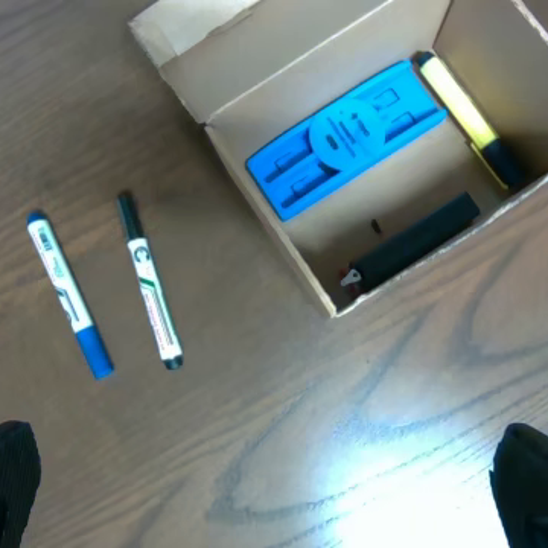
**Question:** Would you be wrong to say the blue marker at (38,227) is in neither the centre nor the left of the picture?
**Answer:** Yes.

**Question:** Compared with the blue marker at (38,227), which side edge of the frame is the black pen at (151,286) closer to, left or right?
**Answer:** Right.

